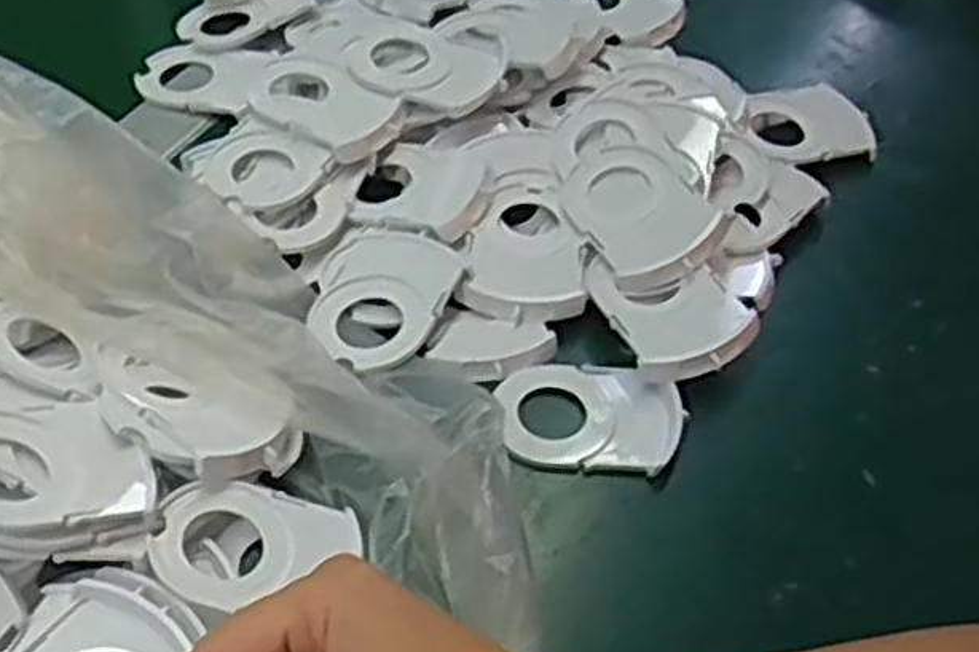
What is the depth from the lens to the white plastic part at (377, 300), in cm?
51.4
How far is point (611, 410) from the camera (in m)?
0.489
